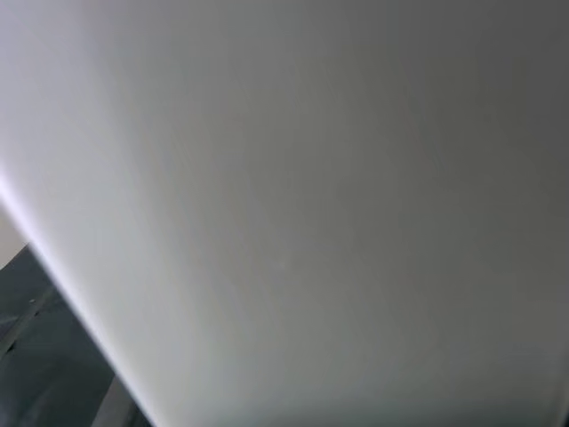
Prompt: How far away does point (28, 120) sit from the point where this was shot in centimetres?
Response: 6.1 centimetres

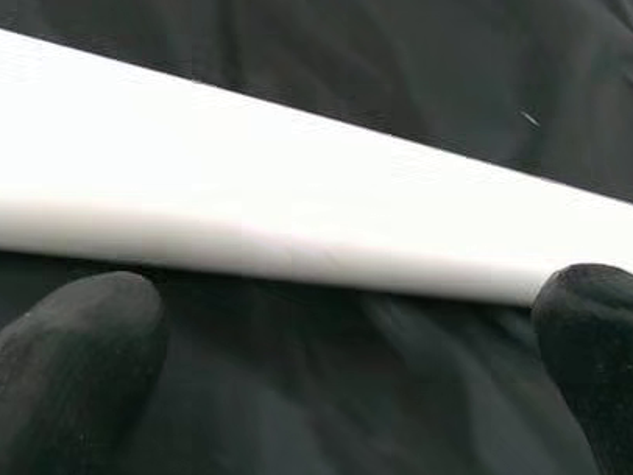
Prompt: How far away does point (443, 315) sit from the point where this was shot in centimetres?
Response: 16.2 centimetres

